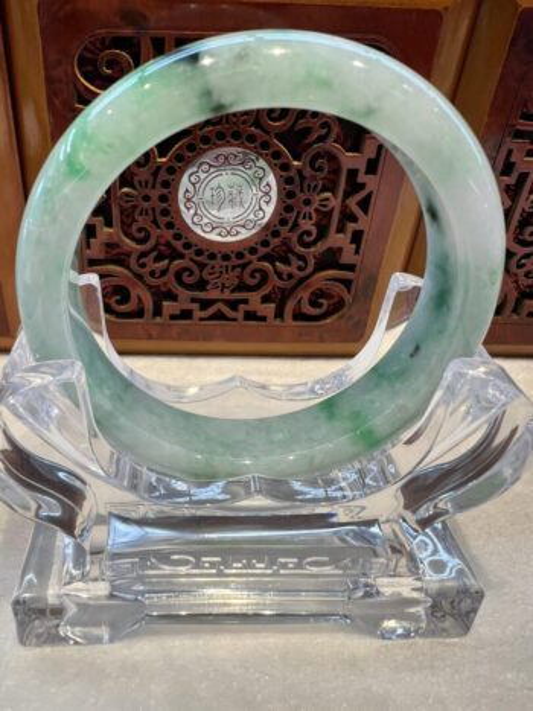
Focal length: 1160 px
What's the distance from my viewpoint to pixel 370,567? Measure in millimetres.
Approx. 196 millimeters
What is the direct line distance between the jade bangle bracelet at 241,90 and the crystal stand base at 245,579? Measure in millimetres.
Approx. 80 millimeters
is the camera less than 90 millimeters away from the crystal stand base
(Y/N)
N
